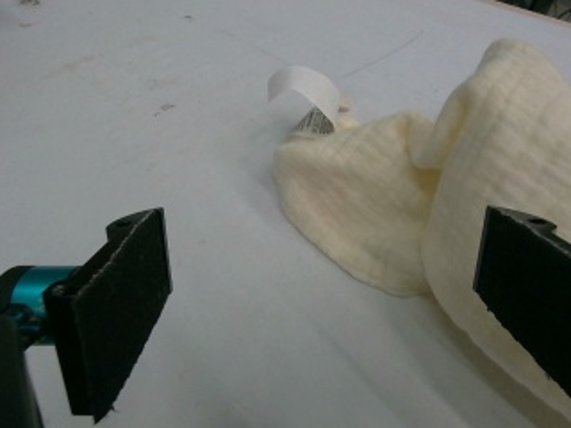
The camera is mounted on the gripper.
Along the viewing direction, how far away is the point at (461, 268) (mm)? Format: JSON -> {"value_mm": 132}
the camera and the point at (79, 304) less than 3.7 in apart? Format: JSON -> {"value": true}
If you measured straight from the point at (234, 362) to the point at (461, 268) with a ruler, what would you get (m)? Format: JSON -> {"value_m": 0.086}
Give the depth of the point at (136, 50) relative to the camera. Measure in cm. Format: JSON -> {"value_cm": 29.6}
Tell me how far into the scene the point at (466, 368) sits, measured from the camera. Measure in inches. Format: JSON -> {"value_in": 5.5}
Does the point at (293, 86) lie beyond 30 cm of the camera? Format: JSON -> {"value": false}
